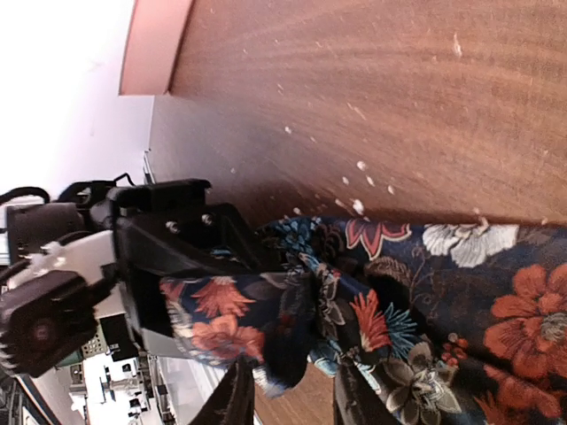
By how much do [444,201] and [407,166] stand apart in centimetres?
1.8

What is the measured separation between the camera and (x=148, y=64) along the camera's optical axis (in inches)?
14.77

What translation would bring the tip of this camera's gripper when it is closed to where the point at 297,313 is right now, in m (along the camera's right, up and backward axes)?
(0.002, 0.019, -0.007)

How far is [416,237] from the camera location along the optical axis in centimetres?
8.1

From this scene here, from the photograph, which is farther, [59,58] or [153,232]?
[59,58]

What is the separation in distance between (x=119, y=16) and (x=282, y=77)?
637 millimetres

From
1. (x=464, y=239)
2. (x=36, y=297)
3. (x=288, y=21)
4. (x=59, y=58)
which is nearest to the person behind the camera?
(x=464, y=239)

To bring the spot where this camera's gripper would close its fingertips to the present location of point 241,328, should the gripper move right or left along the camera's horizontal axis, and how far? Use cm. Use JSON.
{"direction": "left", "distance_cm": 1.7}

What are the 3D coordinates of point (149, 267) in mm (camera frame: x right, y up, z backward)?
(-63, -26, -125)

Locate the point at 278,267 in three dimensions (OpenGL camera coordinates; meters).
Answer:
(-0.004, -0.024, -0.128)

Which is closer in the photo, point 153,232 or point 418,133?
point 418,133

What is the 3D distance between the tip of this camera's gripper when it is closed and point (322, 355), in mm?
18

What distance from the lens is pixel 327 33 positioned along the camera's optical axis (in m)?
0.119

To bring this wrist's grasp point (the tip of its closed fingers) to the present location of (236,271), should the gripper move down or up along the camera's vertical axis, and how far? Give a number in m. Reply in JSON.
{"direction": "up", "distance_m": 0.031}

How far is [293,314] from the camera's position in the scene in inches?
3.86

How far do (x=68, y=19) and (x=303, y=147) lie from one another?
0.705 meters

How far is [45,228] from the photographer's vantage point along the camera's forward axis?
15.6 cm

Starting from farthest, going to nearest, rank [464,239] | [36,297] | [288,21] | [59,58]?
1. [59,58]
2. [288,21]
3. [36,297]
4. [464,239]

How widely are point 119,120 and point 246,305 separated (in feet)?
2.331

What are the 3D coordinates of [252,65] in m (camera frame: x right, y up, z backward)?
(-0.024, 0.096, -0.182)

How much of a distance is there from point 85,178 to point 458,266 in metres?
0.807

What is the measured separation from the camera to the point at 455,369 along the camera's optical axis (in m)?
0.067

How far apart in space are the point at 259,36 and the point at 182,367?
0.448 metres

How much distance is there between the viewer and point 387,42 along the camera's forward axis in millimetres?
92

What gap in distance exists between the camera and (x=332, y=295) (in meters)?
0.098

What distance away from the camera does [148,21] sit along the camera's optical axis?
32.4 cm

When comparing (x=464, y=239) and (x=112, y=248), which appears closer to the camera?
(x=464, y=239)
